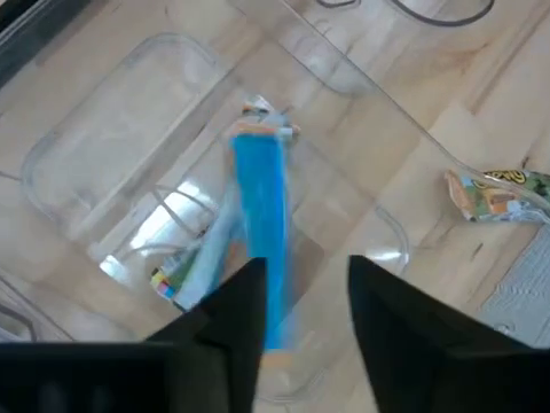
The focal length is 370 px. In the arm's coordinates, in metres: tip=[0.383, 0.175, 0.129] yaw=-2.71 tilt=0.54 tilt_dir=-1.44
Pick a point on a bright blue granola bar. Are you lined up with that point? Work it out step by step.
Bright blue granola bar: at (256, 218)
Where the gripper would land: (257, 272)
Offset right in the picture ≈ -0.004 m
Offset up in the picture ≈ 0.033 m
Picture right, in the arm's axes = (cos(yaw), sin(yaw)) = (cos(-2.71), sin(-2.71)) = (-0.908, -0.418)
Picture up, in the arm's axes = (-sin(yaw), cos(yaw)) = (0.418, -0.908)
Move = offset right × picture right + offset up × picture up = -0.004 × (-0.908, -0.418) + 0.033 × (0.418, -0.908) = (0.017, -0.028) m
New position = tip + move = (0.383, 0.175) + (0.017, -0.028) = (0.400, 0.147) m
Distance to move = √(0.017² + (-0.028)²) = 0.033 m
Lined up (within 0.02 m)? 0.033 ≥ 0.02, so no
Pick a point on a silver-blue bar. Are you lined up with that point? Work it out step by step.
Silver-blue bar: at (194, 263)
Where the gripper would land: (257, 272)
Offset right in the picture ≈ -0.040 m
Offset up in the picture ≈ 0.006 m
Picture right, in the arm's axes = (cos(yaw), sin(yaw)) = (cos(-2.71), sin(-2.71)) = (-0.908, -0.418)
Picture up, in the arm's axes = (-sin(yaw), cos(yaw)) = (0.418, -0.908)
Move = offset right × picture right + offset up × picture up = -0.040 × (-0.908, -0.418) + 0.006 × (0.418, -0.908) = (0.039, 0.011) m
New position = tip + move = (0.383, 0.175) + (0.039, 0.011) = (0.422, 0.186) m
Distance to move = √(0.039² + 0.011²) = 0.041 m
Lined up (within 0.02 m)? 0.041 ≥ 0.02, so no
